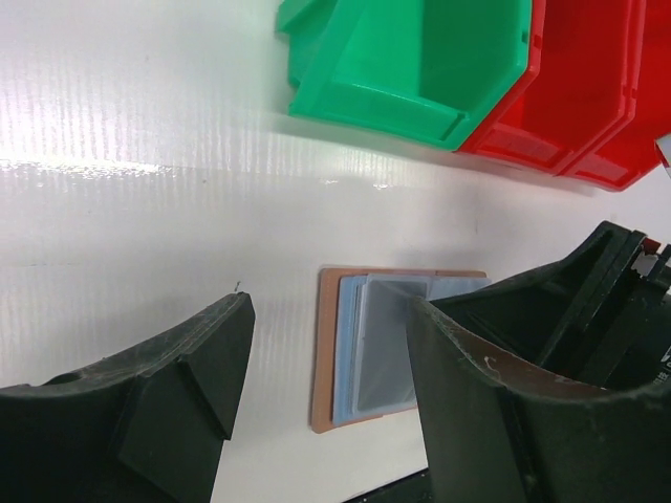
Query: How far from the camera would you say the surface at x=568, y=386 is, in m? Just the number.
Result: 0.068
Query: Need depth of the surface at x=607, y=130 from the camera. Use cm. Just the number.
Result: 29.4
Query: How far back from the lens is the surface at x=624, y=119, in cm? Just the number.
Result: 28.7
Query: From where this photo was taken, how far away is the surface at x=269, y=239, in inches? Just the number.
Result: 9.3
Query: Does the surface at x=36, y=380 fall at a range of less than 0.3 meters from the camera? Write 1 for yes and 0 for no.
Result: 1
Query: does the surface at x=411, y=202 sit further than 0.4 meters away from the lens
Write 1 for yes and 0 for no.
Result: 0
